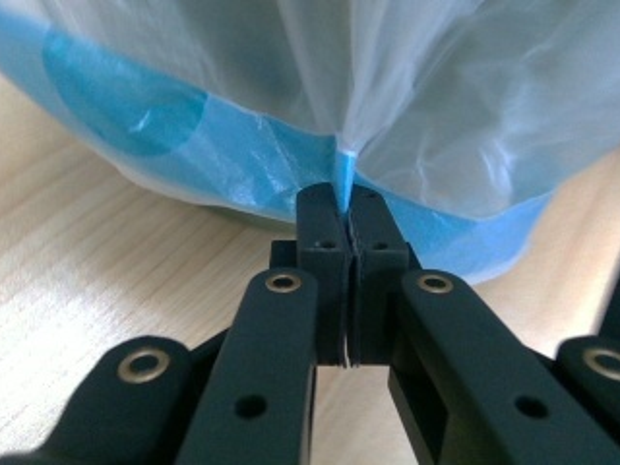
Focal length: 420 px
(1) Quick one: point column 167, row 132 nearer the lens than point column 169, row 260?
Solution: yes
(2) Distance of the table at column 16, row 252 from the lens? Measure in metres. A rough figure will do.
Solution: 0.15 m
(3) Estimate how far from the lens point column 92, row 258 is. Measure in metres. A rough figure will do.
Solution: 0.15 m
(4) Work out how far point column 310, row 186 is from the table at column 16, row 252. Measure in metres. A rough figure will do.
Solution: 0.11 m
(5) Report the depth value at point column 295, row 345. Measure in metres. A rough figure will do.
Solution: 0.06 m
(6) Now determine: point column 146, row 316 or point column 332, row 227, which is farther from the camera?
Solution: point column 146, row 316
